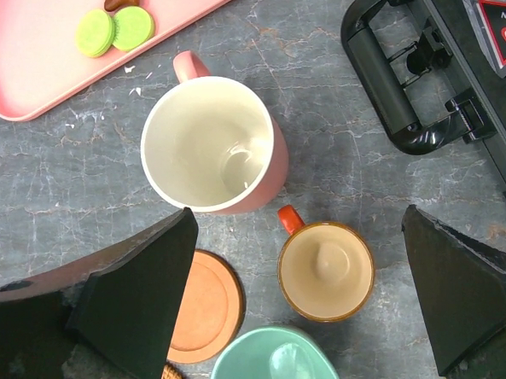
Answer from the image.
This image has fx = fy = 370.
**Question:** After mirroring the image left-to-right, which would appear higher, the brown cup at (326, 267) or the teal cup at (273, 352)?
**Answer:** the brown cup

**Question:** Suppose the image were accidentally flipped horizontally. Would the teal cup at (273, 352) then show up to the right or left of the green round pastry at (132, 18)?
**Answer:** left

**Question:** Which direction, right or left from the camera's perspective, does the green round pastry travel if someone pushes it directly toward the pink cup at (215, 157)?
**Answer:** right

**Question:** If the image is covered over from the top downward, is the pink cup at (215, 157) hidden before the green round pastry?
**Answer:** no

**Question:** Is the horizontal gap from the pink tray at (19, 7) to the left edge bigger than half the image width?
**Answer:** no

